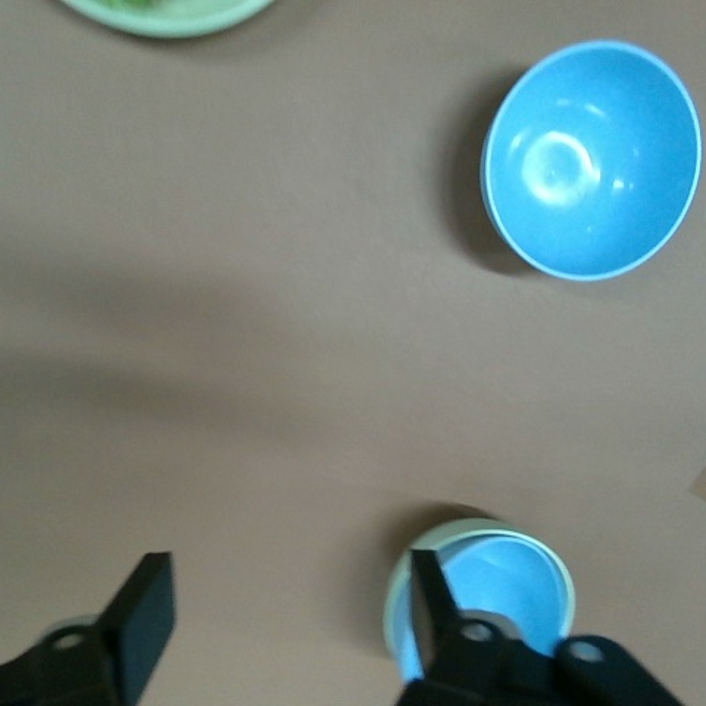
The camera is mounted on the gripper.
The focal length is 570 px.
The blue bowl near <593, 147> left of the gripper? nope
Along the approach axis only, how far from the fingertips to the blue bowl near <593, 147> in metres? roughly 0.229 meters
